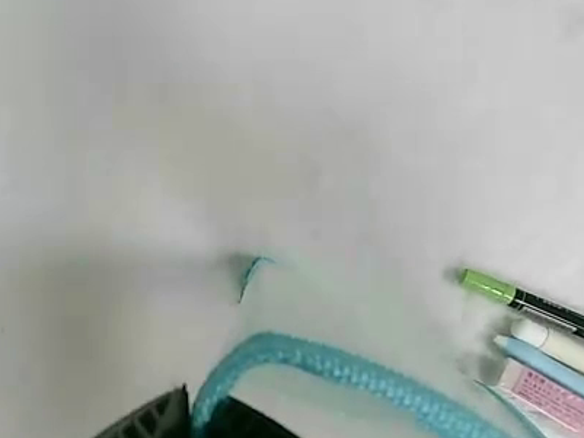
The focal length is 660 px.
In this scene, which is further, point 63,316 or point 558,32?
point 558,32

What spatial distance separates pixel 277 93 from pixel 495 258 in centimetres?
13.3

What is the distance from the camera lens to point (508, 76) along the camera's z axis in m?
0.363

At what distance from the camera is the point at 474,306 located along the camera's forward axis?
1.048 feet

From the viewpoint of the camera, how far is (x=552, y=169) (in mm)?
351

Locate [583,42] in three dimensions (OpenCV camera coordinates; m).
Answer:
(0.153, -0.092, 0.374)

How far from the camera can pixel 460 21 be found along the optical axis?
36.7 centimetres

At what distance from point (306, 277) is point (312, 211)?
32 millimetres

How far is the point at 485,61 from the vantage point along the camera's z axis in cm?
36.3

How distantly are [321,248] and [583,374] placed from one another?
13.6 cm

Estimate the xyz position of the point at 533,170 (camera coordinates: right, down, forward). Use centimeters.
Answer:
(12.1, -2.3, 34.8)

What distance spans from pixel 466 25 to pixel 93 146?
0.205 meters

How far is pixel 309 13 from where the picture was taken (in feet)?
1.157

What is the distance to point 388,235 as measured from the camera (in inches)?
12.68

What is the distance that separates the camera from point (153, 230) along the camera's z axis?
306mm
